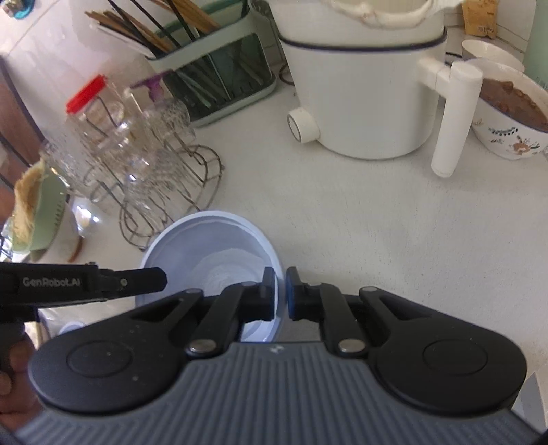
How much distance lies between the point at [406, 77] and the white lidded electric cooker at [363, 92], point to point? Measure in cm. 4.1 cm
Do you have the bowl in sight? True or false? true
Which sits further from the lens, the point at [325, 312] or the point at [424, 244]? the point at [424, 244]
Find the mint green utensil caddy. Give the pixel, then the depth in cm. [219, 79], 34.3 cm
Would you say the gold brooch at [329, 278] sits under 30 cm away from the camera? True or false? gold brooch not visible
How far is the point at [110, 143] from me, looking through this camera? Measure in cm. 20.7 cm
